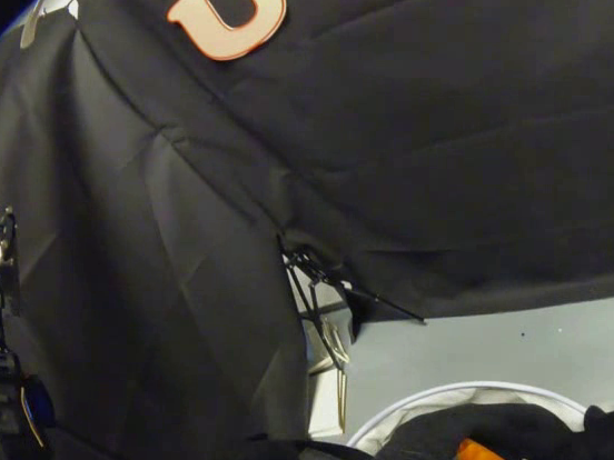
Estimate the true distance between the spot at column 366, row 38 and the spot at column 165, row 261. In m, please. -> 0.824 m
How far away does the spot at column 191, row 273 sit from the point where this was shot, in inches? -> 40.2 in
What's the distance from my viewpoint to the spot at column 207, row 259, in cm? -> 104.1 cm
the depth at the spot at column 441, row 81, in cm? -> 63.9 cm
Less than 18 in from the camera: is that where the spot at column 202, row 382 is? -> No
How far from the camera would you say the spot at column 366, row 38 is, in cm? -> 63.9 cm
